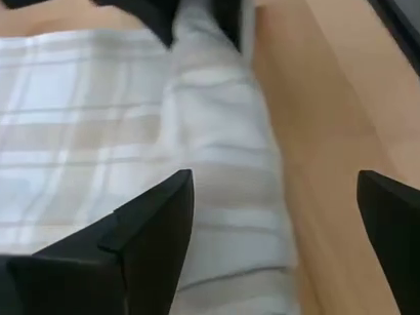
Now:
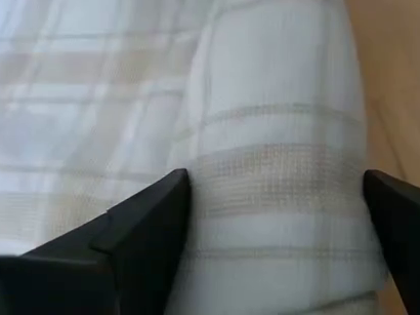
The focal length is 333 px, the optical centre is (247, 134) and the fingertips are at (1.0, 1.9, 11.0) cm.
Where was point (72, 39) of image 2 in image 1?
[35, 113]
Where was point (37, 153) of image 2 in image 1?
[12, 210]
